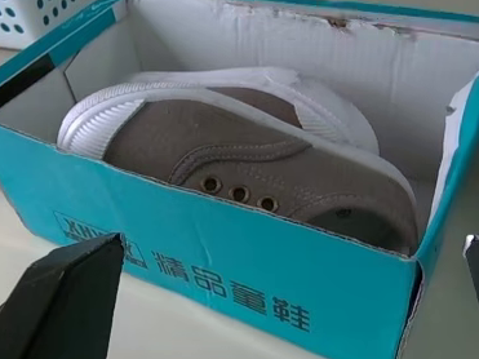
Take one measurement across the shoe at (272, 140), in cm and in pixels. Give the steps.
True span ≈ 12.3 cm
Edge pixels: (104, 89), (407, 181)
Span in the image = sqrt((407 - 104)^2 + (181 - 89)^2) = 317 px
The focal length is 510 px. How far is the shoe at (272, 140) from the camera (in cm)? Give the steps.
Depth = focal length * true span / span in the image = 510 * 12.3 / 317 = 19.8 cm
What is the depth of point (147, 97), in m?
0.196
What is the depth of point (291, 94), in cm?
21.8
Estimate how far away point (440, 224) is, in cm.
14.8
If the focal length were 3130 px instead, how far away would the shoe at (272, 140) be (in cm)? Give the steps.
Depth = focal length * true span / span in the image = 3130 * 12.3 / 317 = 121.4 cm
